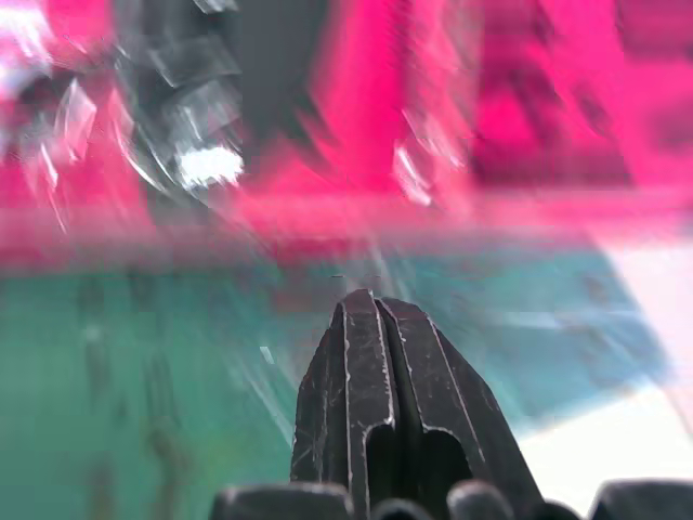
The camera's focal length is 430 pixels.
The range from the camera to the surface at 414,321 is 7.8cm.
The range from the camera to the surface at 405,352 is 7.0cm.
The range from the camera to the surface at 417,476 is 6.2cm.
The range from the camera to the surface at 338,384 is 6.5cm.
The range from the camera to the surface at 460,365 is 7.0cm.
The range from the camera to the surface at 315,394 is 6.7cm.
